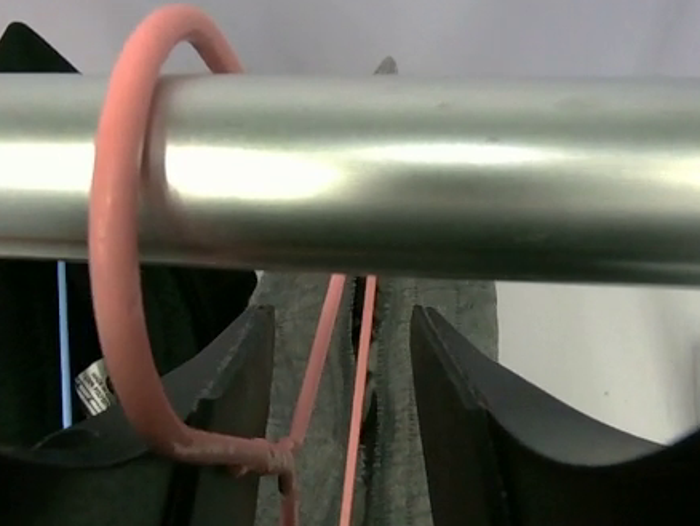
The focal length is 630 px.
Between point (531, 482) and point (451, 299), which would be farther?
point (451, 299)

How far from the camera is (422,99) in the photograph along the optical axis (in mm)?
73

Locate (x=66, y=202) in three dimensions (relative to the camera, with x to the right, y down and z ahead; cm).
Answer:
(-3.4, -0.7, 7.4)

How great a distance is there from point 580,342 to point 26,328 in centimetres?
47.9

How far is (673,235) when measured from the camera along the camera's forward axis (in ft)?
0.222

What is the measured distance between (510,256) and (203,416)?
0.046 m

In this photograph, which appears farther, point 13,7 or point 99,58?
point 99,58

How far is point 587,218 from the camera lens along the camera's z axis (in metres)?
0.068

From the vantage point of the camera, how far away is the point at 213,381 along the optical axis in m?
0.098

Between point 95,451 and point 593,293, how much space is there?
598mm

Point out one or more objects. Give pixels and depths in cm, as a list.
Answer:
- rail (501, 178): 6.8 cm
- grey waistband (392, 330): 27.2 cm
- black shorts (5, 314): 25.2 cm

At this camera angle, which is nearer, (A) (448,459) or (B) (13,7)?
(A) (448,459)

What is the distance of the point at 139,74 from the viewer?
0.071 metres

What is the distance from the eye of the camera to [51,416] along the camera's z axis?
0.260 metres

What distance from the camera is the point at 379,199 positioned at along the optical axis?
2.72 inches

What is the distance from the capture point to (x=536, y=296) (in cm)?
60.8

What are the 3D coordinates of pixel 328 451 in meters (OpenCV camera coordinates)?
(-0.008, 0.074, 0.247)
